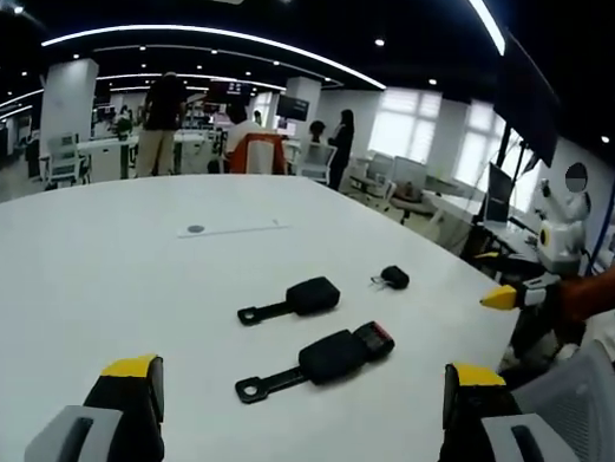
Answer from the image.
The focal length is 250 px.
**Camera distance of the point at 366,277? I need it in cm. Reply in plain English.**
In this image, the depth of the point at 366,277 is roughly 49.2 cm.

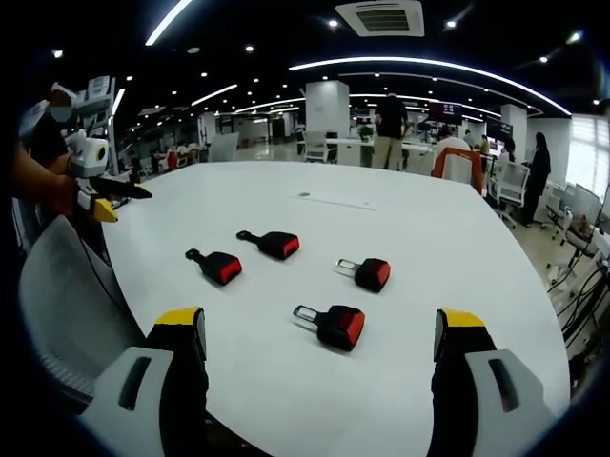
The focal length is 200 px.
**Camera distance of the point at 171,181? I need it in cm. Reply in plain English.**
In this image, the depth of the point at 171,181 is roughly 115.2 cm.

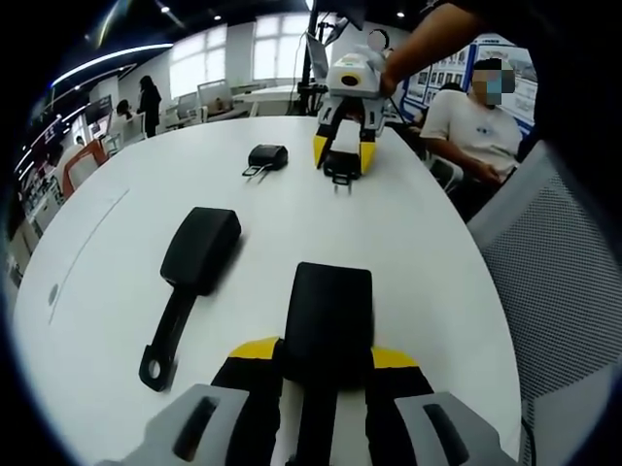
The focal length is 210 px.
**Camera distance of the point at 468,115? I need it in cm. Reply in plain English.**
In this image, the depth of the point at 468,115 is roughly 59.6 cm.

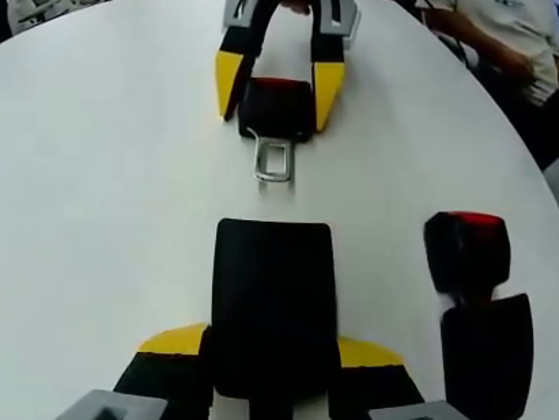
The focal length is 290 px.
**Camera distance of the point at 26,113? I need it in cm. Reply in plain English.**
In this image, the depth of the point at 26,113 is roughly 20.1 cm.

